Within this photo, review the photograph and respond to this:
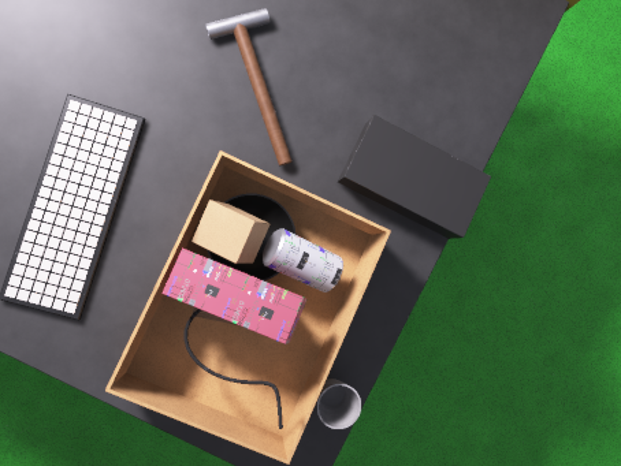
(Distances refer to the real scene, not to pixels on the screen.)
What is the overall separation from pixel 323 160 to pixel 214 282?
32.0cm

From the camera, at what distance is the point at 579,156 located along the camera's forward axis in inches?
74.02

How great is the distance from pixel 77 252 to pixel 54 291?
0.074 meters

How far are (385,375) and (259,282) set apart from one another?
1.052 m

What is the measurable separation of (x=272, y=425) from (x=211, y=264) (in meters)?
0.336

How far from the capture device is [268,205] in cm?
98.5

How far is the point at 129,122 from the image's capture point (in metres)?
0.977

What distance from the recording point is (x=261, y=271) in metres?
0.986

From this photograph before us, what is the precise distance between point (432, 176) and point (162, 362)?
56.5 cm

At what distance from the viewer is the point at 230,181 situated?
1006 mm

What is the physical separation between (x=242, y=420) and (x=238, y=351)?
0.118 metres

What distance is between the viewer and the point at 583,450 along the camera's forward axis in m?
1.843

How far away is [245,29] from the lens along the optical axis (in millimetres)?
999

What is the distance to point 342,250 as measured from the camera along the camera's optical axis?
102.4 centimetres

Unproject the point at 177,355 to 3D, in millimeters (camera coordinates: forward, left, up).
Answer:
(985, 228, -211)

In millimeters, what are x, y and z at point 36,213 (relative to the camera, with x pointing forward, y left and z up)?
(955, 451, 32)

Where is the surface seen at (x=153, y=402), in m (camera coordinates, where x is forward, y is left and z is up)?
(0.884, 0.240, -0.260)

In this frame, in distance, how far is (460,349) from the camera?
1.808 meters
